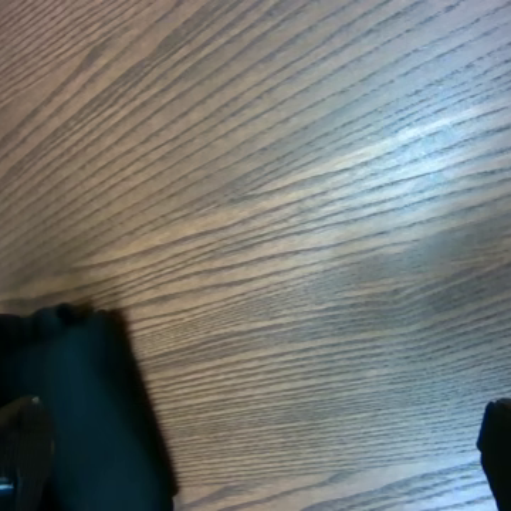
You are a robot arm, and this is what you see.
Query: Which direction and how far sideways to align the fingertips with the dark fabric at (60, 355)? Answer in a sentence.
Result: My estimate is 11.9 cm left.
Query: How far does the dark fabric at (60, 355) lie from the point of view of this shot? Tell me briefly.
Result: Depth: 26.4 cm.
